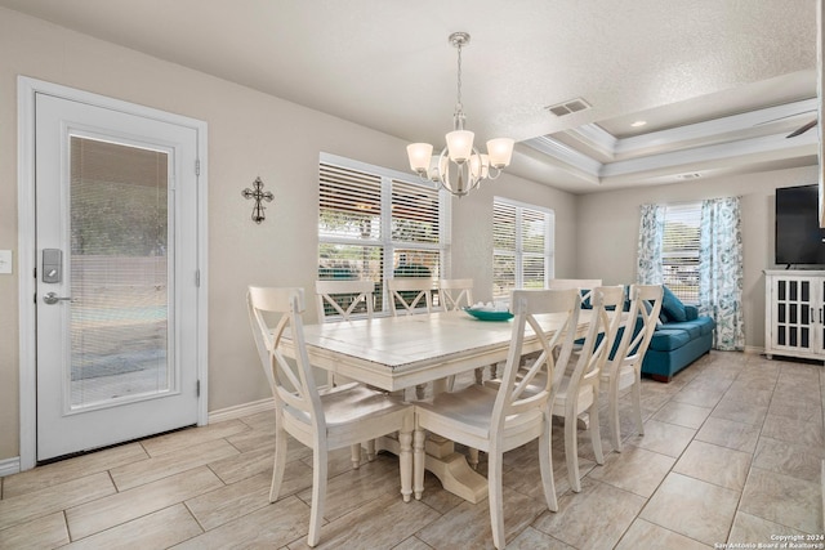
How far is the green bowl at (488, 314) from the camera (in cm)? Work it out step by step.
Endpoints: (465, 312), (513, 316)
Actual size ≈ 30.4 cm
Apparent size = √((513 - 465)² + (316 - 312)²) = 48 px
Focal length ≈ 400 px
Depth = focal length × actual size / apparent size = 400 × 30.4 / 48 = 253.3 cm
